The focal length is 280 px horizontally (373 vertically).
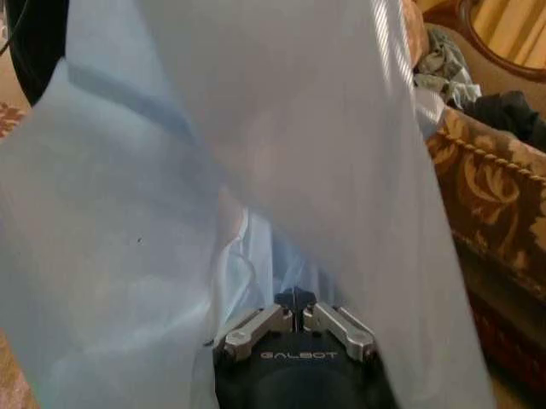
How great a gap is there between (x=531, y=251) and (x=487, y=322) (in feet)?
0.700

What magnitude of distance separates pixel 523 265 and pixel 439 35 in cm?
111.5

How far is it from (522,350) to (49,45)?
4.399ft

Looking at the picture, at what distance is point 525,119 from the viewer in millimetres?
1022

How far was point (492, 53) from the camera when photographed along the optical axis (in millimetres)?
1433

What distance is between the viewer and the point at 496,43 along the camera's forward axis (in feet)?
6.443

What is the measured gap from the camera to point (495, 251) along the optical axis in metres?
0.676

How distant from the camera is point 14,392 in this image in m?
0.386

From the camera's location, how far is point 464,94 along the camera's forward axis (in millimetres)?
1175

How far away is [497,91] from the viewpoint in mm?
1364

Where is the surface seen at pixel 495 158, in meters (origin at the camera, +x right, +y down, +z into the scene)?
(0.546, -0.097, 0.685)

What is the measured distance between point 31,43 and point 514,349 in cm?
135.4

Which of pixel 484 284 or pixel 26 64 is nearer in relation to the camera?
pixel 26 64

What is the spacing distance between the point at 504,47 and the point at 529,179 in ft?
6.005

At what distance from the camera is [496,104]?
1082 millimetres

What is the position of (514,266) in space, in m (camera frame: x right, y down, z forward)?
(0.568, 0.099, 0.656)

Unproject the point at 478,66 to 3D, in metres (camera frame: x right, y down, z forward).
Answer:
(1.047, -0.559, 1.422)

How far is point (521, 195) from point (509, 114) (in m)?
0.563

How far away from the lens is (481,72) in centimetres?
141.0
